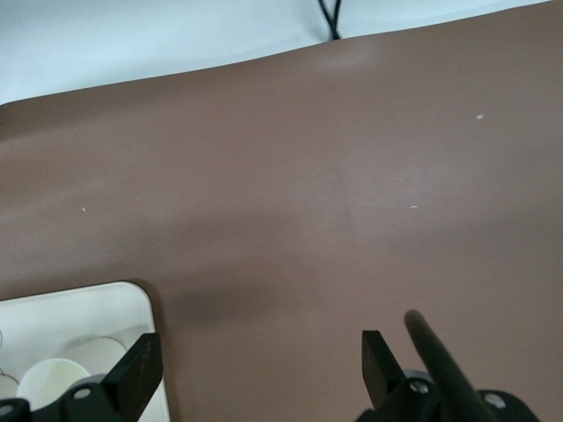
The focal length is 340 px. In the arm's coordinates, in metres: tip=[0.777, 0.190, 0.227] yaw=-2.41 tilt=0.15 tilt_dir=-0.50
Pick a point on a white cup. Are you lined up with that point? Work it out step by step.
White cup: pixel (49, 377)
Going straight down, the gripper lands at: (282, 268)
Error right in the image ≈ -0.222 m
Error up in the image ≈ -0.093 m
Image right, in the arm's axes = (cos(yaw), sin(yaw)) = (cos(-2.41), sin(-2.41)) = (-0.744, -0.668)
Image up, in the arm's axes = (-sin(yaw), cos(yaw)) = (0.668, -0.744)
Move = error right × image right + error up × image up = -0.222 × (-0.744, -0.668) + (-0.093) × (0.668, -0.744) = (0.103, 0.217) m
New position = tip + move = (0.777, 0.190) + (0.103, 0.217) = (0.880, 0.407) m
Length of the move = √(0.103² + 0.217²) = 0.240 m
Lined up (within 0.02 m)? 0.240 ≥ 0.02, so no
